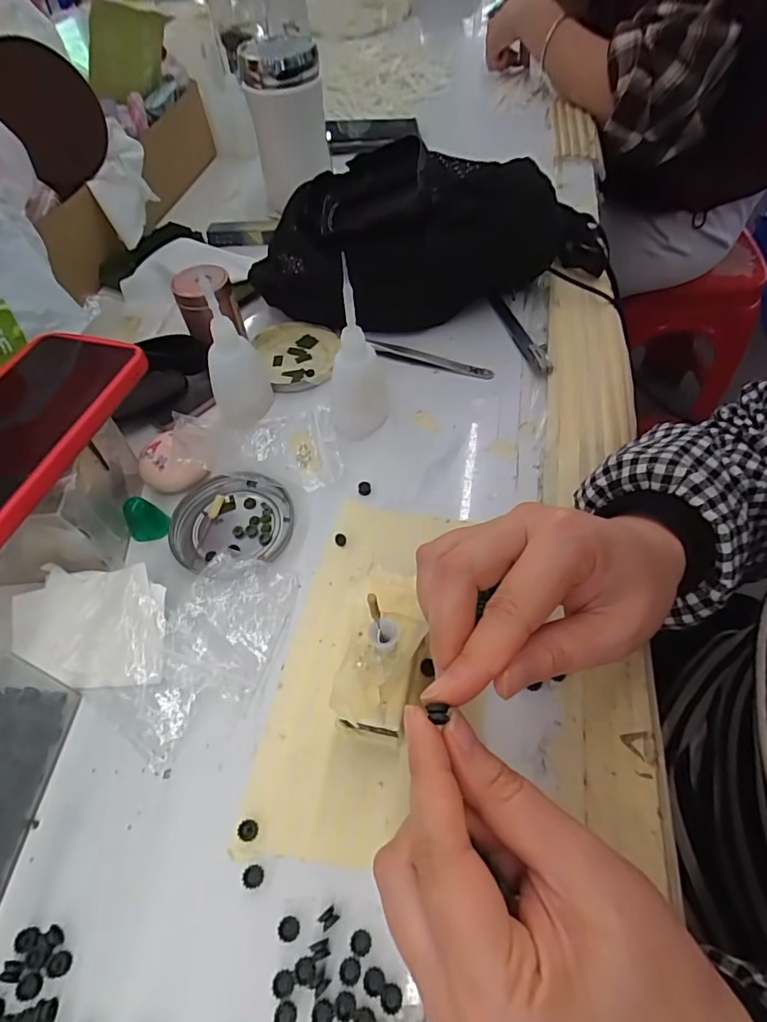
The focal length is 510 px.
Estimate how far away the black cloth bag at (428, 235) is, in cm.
41.4
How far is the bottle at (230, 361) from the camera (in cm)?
35.6
